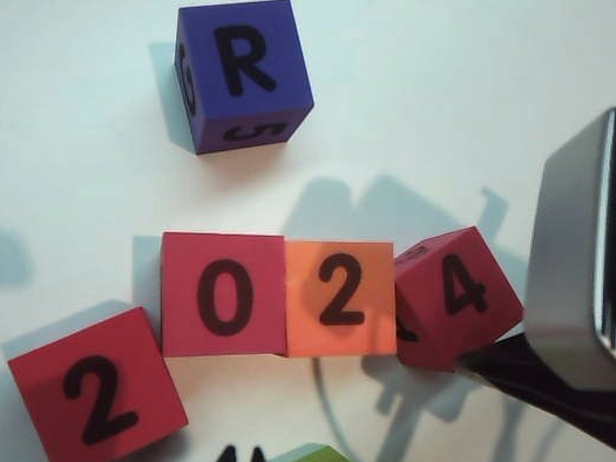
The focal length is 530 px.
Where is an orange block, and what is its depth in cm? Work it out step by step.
Position in the image: (339, 282)
Opposite edges: (340, 242), (341, 355)
Apparent size = sqrt((341 - 340)^2 + (355 - 242)^2) = 113 px
Actual size ≈ 4.9 cm
Depth = focal length * actual size / apparent size = 530 * 4.9 / 113 = 23.0 cm
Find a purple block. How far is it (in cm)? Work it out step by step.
Position in the image: (238, 53)
Opposite edges: (232, 4), (253, 144)
Apparent size = sqrt((253 - 232)^2 + (144 - 4)^2) = 142 px
Actual size ≈ 6.5 cm
Depth = focal length * actual size / apparent size = 530 * 6.5 / 142 = 24.3 cm
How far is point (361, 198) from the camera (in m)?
0.294
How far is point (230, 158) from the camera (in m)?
0.277
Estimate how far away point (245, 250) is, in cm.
22.3
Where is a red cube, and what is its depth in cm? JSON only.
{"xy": [457, 300], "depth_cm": 24.6}
